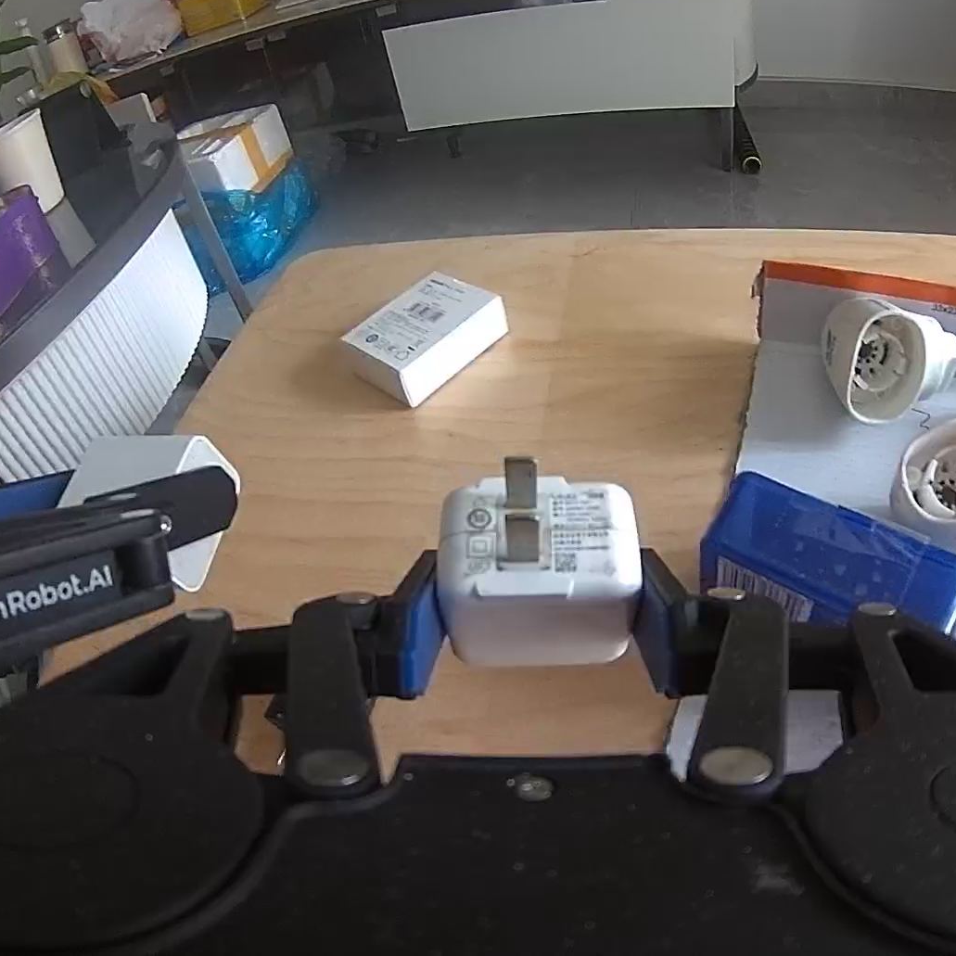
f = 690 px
<question>Locate a folding-prong charger and estimate the distance from the camera (millimetres). Answer 'N/A' if you can't see it.</question>
<answer>(x=540, y=572), 113 millimetres</answer>
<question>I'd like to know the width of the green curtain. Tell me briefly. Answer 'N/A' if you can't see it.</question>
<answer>N/A</answer>
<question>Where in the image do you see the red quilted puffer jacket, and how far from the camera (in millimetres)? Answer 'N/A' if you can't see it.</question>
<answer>N/A</answer>
